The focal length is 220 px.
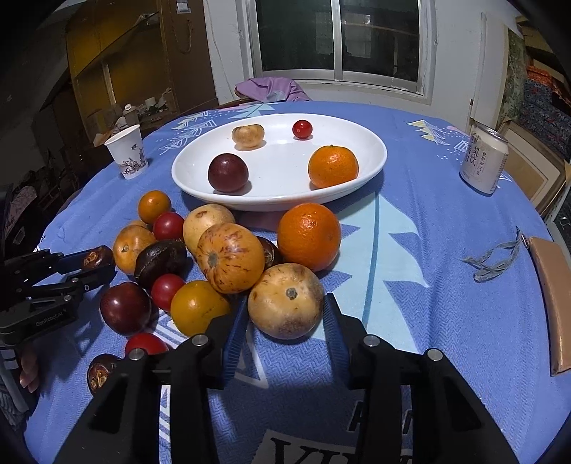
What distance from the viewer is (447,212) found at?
0.19 meters

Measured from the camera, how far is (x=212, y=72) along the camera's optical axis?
3.524 feet

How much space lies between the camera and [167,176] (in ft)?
0.93

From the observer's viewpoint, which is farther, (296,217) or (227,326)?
(296,217)

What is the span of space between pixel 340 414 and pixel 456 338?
0.296ft

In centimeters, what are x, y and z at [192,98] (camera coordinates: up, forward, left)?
(86.9, 101.7, 56.3)

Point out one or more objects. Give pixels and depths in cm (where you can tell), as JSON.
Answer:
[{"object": "window", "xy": [339, 39]}, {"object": "white can", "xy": [483, 160]}, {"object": "grey string", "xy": [492, 273]}, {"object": "purple cloth", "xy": [271, 89], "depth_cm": 91.0}, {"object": "glossy white ceramic-looking dish", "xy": [200, 157], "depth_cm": 27.2}]

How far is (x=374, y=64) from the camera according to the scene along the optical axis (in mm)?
942

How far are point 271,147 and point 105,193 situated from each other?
0.30m

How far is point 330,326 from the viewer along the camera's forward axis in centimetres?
10.0

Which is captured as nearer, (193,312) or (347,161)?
(193,312)

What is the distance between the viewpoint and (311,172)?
0.19m

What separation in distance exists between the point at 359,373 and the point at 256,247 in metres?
0.08

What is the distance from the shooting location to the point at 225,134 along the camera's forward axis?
12.15 inches

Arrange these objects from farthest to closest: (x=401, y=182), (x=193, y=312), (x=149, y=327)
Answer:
(x=401, y=182)
(x=149, y=327)
(x=193, y=312)

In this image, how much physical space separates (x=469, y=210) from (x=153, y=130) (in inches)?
50.27

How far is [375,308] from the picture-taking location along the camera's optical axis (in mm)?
132

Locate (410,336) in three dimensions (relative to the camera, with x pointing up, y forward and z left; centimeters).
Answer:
(-5.9, 11.4, -7.8)
